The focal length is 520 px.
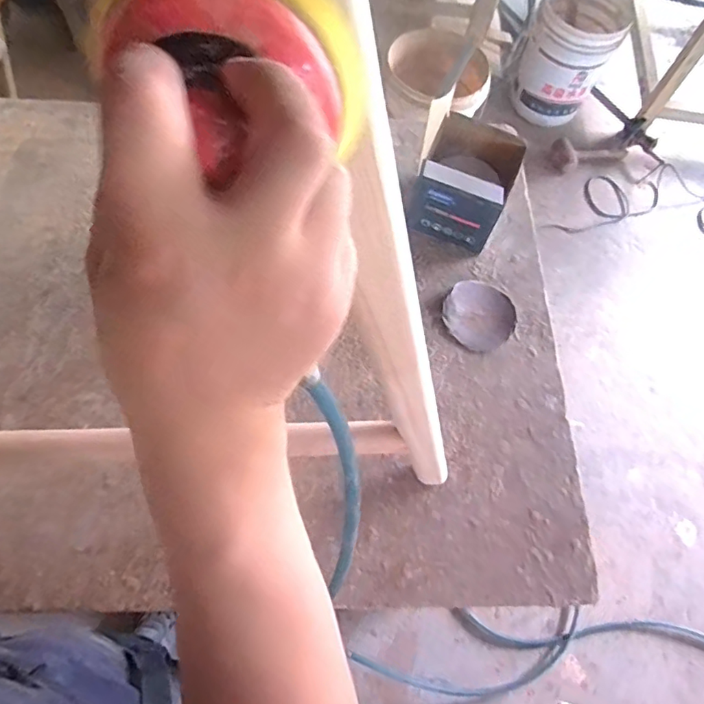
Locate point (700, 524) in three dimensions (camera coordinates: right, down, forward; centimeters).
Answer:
(92.9, 46.0, 137.8)

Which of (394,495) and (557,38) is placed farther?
(557,38)

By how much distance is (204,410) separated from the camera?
207 mm

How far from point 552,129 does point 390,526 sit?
165.1 centimetres

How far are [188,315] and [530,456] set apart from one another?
0.62 metres

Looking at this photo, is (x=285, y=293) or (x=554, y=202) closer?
(x=285, y=293)

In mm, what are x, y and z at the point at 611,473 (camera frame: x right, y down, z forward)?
(699, 328, 1390)

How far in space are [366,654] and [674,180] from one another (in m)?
1.71

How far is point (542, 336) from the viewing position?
76.3cm

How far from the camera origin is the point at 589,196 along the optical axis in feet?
5.63

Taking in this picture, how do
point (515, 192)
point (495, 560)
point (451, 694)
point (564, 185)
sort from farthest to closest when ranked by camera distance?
point (564, 185), point (451, 694), point (515, 192), point (495, 560)

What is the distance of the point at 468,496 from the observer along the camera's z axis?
667 mm

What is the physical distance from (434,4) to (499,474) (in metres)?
1.39

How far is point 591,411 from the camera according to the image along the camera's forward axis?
4.959 ft

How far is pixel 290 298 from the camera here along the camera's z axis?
0.18 meters

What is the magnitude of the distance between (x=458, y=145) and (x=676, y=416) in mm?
1134

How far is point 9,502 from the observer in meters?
0.63

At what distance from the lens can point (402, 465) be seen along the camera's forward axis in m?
0.68

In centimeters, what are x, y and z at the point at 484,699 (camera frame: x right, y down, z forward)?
(31.0, 81.7, 121.4)

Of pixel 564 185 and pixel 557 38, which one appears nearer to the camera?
pixel 557 38

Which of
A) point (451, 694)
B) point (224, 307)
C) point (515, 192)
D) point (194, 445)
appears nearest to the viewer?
point (224, 307)

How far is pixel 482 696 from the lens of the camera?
1213mm

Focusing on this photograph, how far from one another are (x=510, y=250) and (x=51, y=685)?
0.77m
